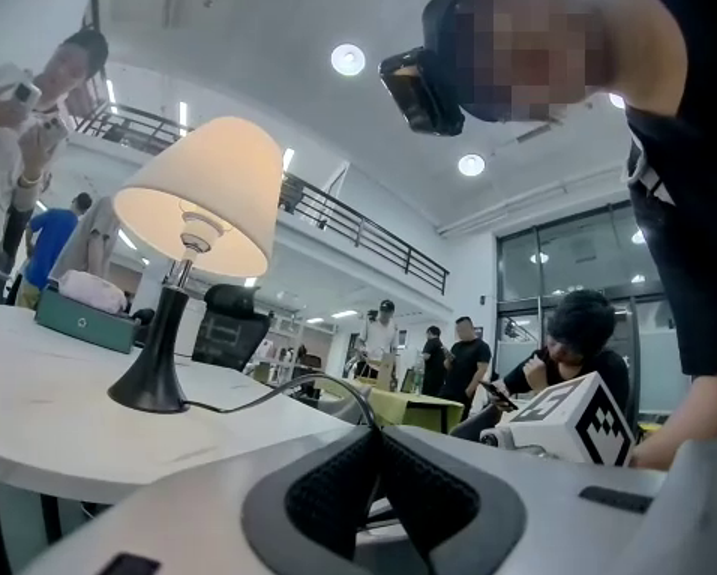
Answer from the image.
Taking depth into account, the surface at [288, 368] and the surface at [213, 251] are 10 feet apart.
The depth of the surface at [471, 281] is 16 feet.
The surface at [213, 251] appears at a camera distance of 1 foot.
